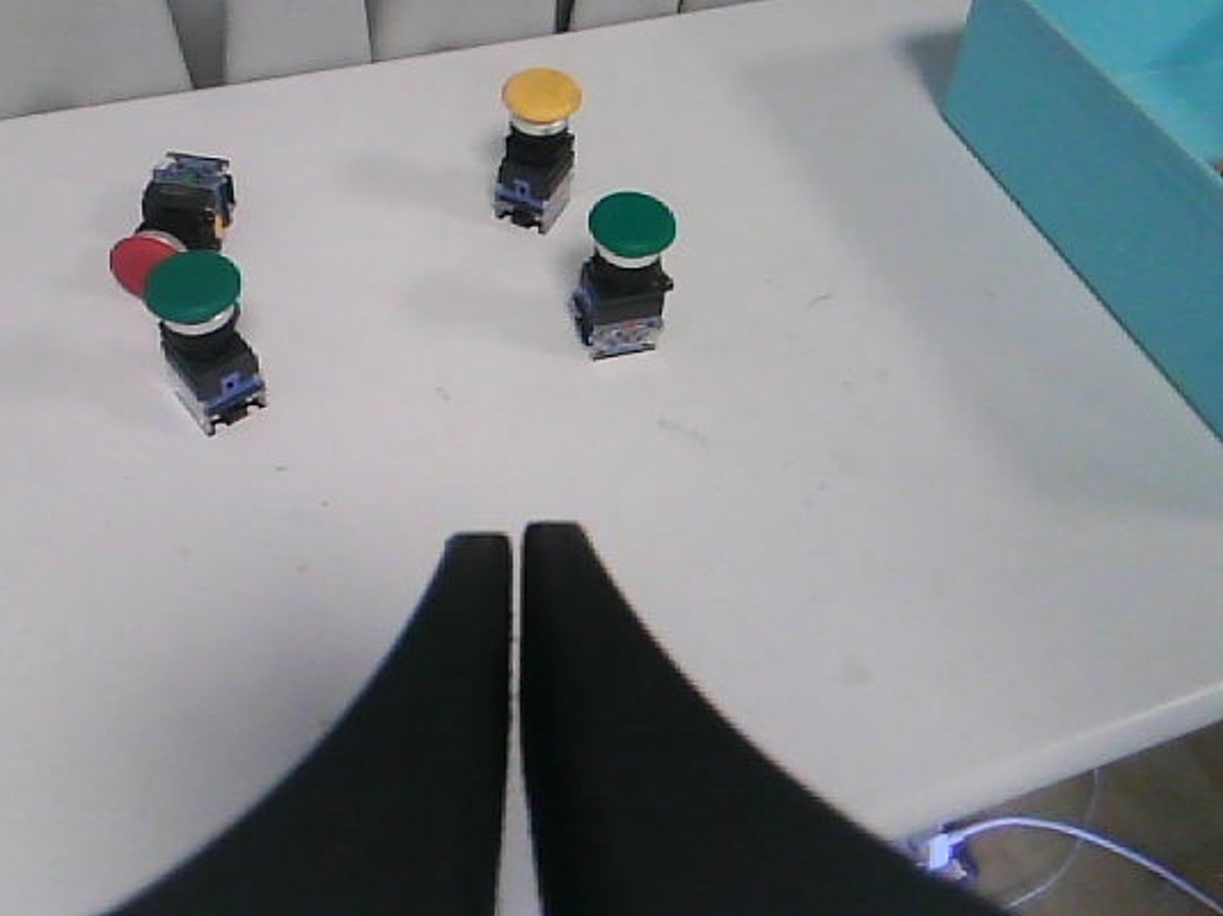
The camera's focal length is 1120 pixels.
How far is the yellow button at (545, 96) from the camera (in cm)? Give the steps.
Actual span ≈ 3.7 cm
Edges: (502, 96), (580, 96)
Span in pixels = 580 − 502 = 78 px
Depth = focal length × actual span ÷ span in pixels = 1120 × 3.7 ÷ 78 = 53.1 cm
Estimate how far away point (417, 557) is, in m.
0.451
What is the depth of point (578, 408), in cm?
50.4
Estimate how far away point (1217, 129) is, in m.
0.656
